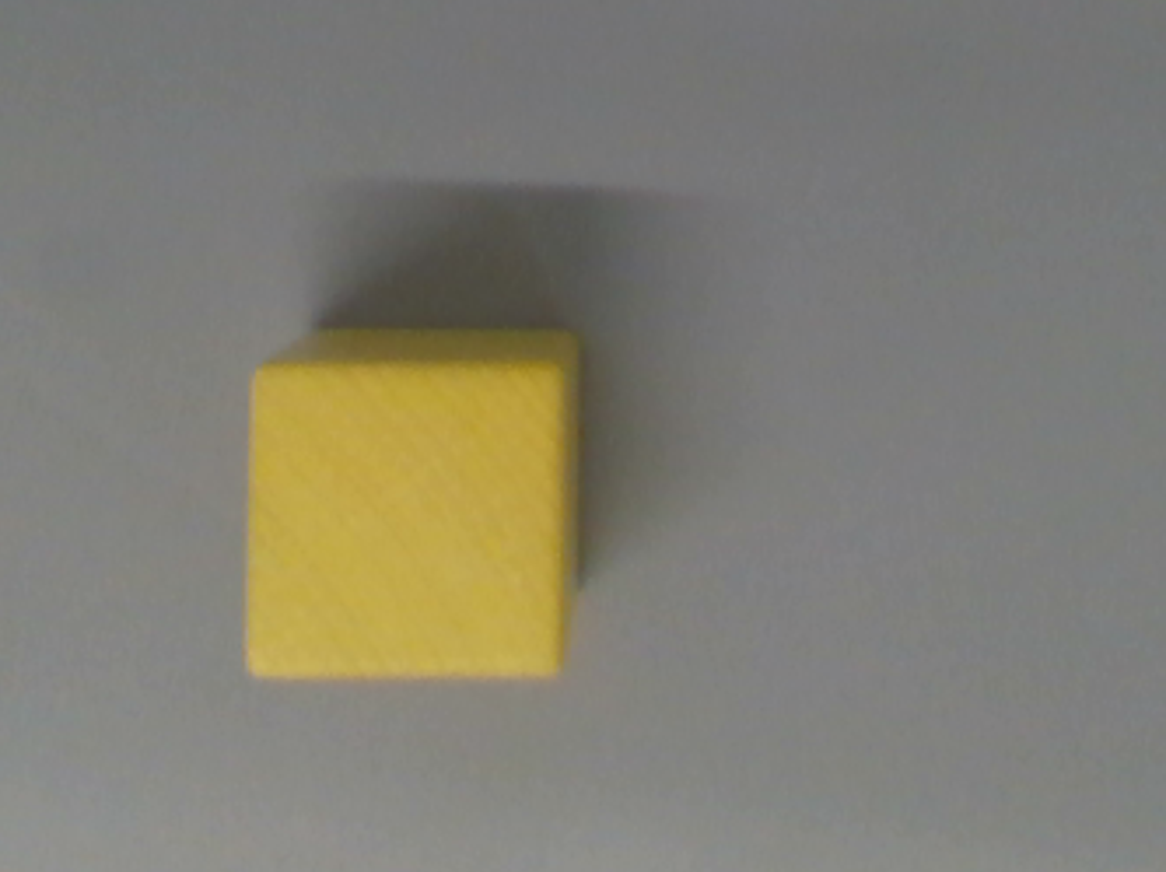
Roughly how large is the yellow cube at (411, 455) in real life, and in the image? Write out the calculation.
Physical size ≈ 5.0 cm
Edges: (411, 330), (411, 677)
Size in pixels = 677 - 330 = 347 px
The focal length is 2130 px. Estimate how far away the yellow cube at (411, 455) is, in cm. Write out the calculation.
Depth = focal length · physical size / size in pixels = 2130 · 5.0 / 347 = 30.7 cm
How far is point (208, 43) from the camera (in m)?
0.333
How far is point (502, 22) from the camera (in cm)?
33.2
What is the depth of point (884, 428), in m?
0.334
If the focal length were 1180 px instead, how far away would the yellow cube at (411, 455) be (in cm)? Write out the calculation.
Depth = focal length · physical size / size in pixels = 1180 · 5.0 / 347 = 17.0 cm
